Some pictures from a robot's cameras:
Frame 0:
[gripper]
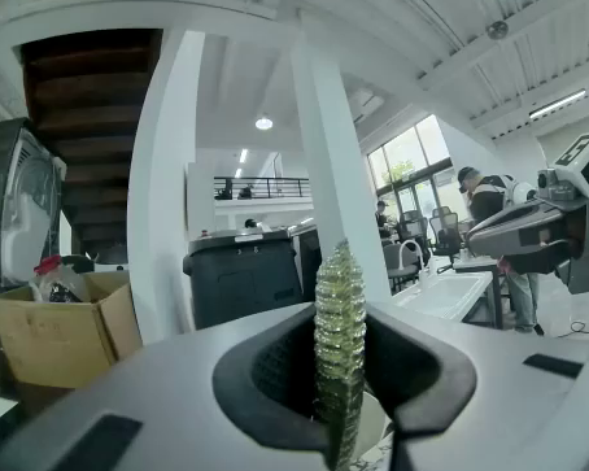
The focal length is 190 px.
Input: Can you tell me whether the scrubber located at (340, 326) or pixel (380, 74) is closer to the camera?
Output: scrubber located at (340, 326)
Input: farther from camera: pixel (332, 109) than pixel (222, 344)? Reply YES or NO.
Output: YES.
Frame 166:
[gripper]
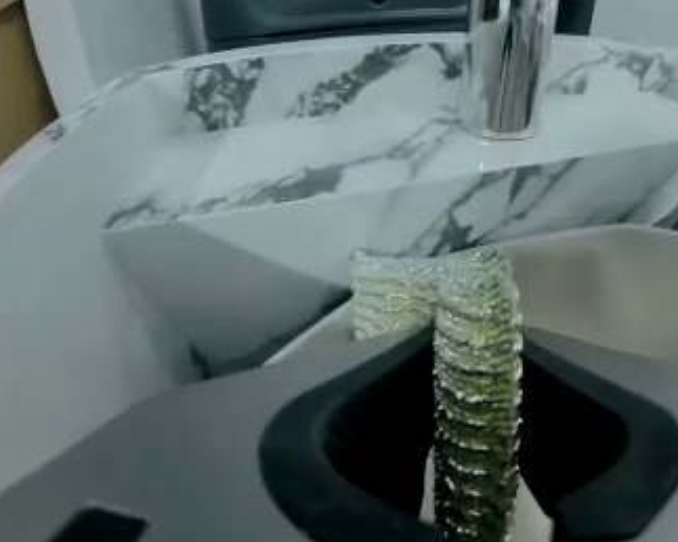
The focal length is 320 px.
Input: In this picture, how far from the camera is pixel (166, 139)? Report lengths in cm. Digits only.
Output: 18.3
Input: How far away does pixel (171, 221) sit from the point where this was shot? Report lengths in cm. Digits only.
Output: 13.5
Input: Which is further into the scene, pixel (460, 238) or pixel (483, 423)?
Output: pixel (460, 238)
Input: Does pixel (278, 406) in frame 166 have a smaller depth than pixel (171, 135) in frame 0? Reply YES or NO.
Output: YES.
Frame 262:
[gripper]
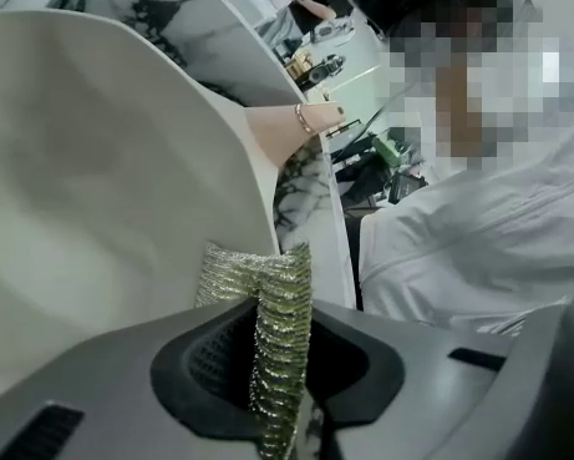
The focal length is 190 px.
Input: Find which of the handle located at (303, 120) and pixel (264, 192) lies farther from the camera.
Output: handle located at (303, 120)
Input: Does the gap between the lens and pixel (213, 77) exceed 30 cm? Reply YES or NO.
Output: NO.
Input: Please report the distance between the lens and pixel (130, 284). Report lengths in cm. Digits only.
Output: 11.4
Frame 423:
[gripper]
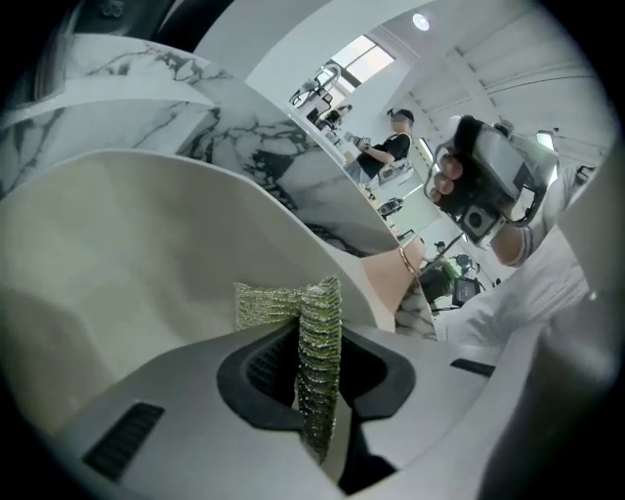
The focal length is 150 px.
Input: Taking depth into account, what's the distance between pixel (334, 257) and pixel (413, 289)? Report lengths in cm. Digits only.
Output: 11.5
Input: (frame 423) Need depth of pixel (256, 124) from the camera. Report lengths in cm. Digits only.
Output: 14.0
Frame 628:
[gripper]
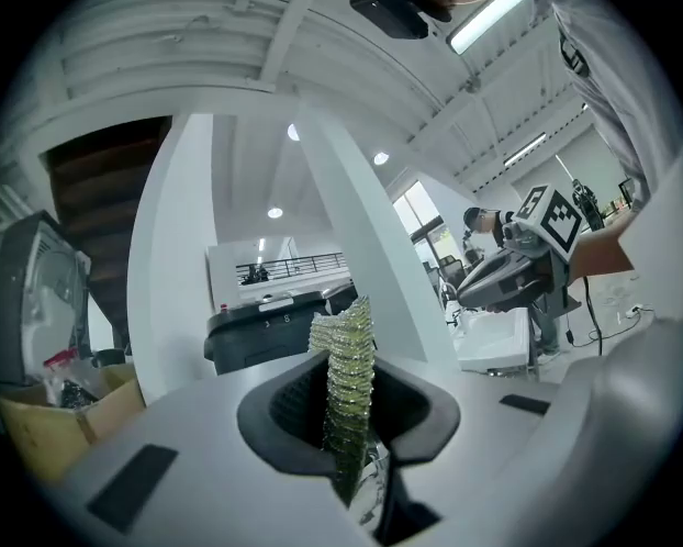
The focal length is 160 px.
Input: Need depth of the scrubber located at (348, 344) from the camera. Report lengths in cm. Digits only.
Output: 8.6
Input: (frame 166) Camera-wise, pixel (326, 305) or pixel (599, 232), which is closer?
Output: pixel (599, 232)
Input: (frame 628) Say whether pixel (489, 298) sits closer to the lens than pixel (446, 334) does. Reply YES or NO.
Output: YES.
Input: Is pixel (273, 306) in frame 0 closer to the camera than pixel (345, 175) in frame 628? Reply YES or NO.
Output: NO.
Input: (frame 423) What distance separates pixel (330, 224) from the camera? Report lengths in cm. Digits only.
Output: 19.2
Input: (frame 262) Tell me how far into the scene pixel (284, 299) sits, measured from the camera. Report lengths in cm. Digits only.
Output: 9.2
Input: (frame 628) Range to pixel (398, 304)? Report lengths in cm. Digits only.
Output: 57.9
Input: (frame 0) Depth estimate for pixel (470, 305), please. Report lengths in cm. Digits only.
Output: 74.2
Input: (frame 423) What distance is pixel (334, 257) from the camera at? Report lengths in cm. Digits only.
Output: 9.9
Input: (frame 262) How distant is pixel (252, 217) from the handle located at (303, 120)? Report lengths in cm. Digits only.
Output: 9.8
